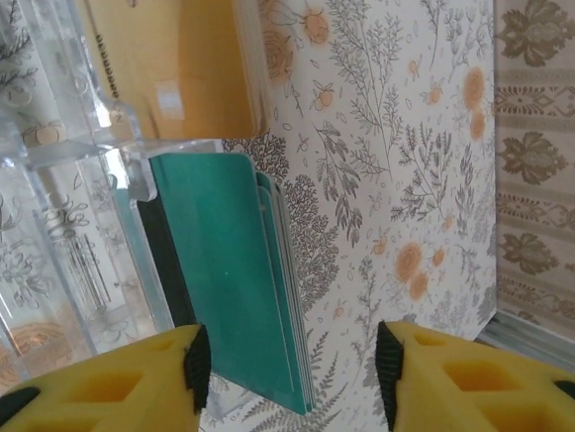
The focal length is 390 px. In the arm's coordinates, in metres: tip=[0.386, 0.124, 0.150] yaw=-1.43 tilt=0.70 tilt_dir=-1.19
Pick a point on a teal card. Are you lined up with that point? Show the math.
Teal card: pixel (228, 273)
Going straight down, the gripper lands at: (214, 281)
Error right in the image ~ 0.003 m
Error up in the image ~ 0.003 m
Image right, in the arm's axes = (cos(yaw), sin(yaw)) = (cos(-1.43), sin(-1.43)) = (0.140, -0.990)
Image up, in the arm's axes = (-sin(yaw), cos(yaw)) = (0.990, 0.140)
Move = error right * image right + error up * image up = 0.003 * (0.140, -0.990) + 0.003 * (0.990, 0.140) = (0.003, -0.003) m
Target = tip + move = (0.386, 0.124) + (0.003, -0.003) = (0.389, 0.121) m
Length of the move = sqrt(0.003**2 + (-0.003)**2) = 0.004 m
Lined up (within 0.02 m)? 0.004 < 0.02, so yes
